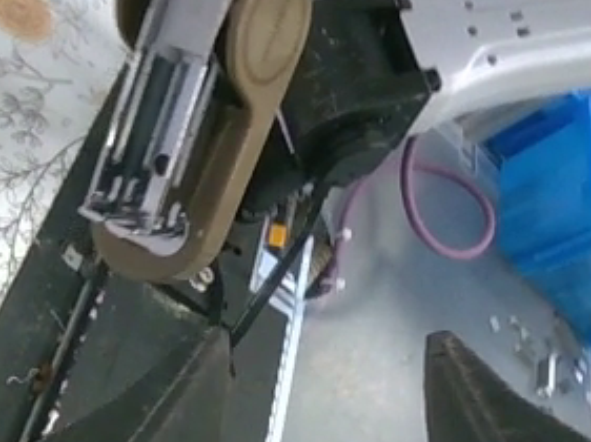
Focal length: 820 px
The spot at column 9, row 68 appears at a camera distance of 17.0 in.
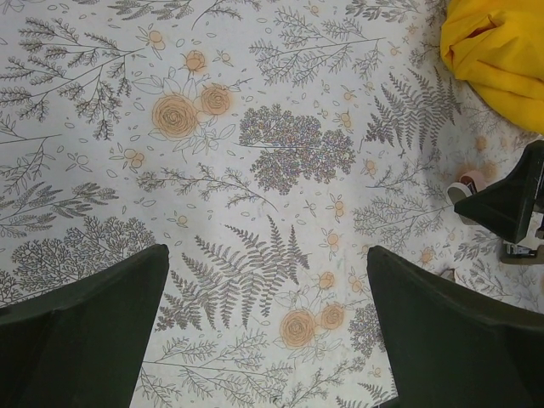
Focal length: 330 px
The spot at column 383, row 126 appears at a camera distance of 14.9 in.
